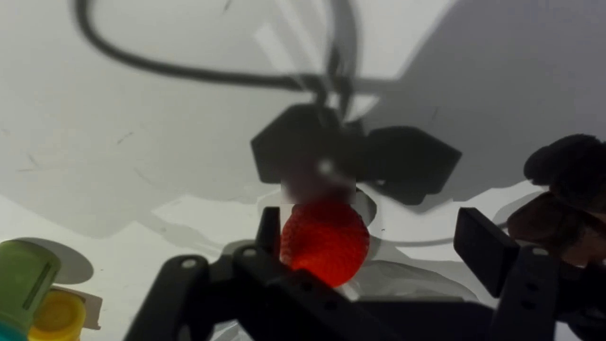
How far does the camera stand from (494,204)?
19.6 centimetres

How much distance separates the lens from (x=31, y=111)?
6.00 inches

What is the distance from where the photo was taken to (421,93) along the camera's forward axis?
0.149 m

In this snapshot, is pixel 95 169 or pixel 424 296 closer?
pixel 95 169

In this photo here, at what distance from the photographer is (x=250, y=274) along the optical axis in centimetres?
10.4

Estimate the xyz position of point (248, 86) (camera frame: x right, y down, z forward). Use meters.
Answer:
(-0.024, -0.036, 0.146)

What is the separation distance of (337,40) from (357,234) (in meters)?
0.088

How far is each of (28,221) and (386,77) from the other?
0.213m

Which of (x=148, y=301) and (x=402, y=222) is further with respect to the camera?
(x=402, y=222)

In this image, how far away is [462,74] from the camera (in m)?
0.143

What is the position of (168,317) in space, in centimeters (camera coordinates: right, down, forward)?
(-3.4, 3.6, 8.6)

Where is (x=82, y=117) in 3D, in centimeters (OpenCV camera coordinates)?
(-9.9, -2.5, 15.5)

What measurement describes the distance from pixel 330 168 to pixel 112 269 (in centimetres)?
16.7

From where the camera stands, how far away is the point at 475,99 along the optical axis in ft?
0.495

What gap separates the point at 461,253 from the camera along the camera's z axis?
15.6 centimetres

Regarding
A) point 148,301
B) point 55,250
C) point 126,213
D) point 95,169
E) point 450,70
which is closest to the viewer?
point 148,301

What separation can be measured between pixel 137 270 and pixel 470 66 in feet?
0.759

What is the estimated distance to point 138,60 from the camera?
0.138 metres

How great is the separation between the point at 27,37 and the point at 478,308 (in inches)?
7.07

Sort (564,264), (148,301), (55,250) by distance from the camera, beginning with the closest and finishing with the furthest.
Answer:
(148,301) < (564,264) < (55,250)

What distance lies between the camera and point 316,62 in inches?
5.47

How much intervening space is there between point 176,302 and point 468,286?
0.229m

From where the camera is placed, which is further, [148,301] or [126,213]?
[126,213]
